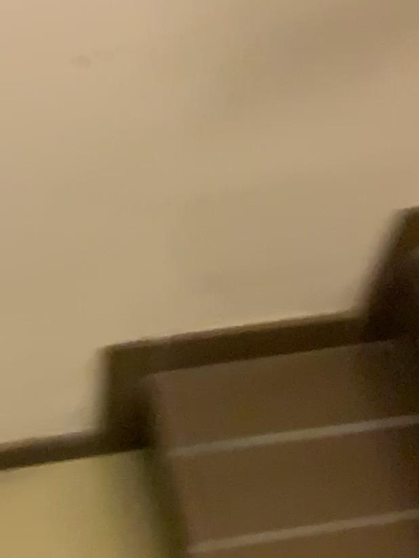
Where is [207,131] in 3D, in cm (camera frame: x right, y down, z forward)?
(0, -12, 92)

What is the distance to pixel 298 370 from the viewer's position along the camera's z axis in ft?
4.02

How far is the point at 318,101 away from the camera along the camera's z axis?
0.92 metres

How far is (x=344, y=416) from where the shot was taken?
1.21 m

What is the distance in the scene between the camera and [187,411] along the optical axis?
46.9 inches

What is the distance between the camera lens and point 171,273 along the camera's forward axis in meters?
1.08

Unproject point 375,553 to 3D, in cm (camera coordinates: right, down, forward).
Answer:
(17, 28, 111)

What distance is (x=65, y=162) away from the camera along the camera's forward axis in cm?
90

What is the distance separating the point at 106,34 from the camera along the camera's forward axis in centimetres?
80

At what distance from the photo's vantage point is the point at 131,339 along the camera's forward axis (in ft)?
3.79

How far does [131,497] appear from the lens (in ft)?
4.33

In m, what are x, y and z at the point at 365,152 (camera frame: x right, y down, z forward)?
(0.14, -0.11, 0.99)
